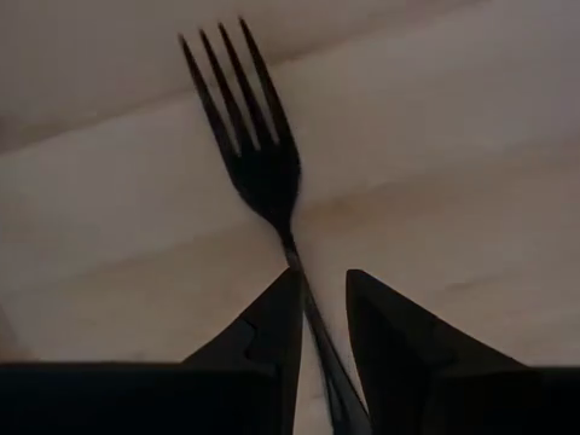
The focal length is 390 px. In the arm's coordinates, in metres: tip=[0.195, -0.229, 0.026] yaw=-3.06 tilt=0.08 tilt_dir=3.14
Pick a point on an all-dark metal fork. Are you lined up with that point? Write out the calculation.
All-dark metal fork: at (254, 157)
Where the gripper would land: (311, 234)
Error right in the image ≈ -0.021 m
Error up in the image ≈ 0.030 m
Image right, in the arm's axes = (cos(yaw), sin(yaw)) = (cos(-3.06), sin(-3.06)) = (-0.997, -0.082)
Image up, in the arm's axes = (-sin(yaw), cos(yaw)) = (0.082, -0.997)
Move = error right × image right + error up × image up = -0.021 × (-0.997, -0.082) + 0.030 × (0.082, -0.997) = (0.023, -0.028) m
New position = tip + move = (0.195, -0.229) + (0.023, -0.028) = (0.218, -0.257) m
Length of the move = √(0.023² + (-0.028)²) = 0.036 m
Lined up (within 0.02 m)? 0.036 ≥ 0.02, so no
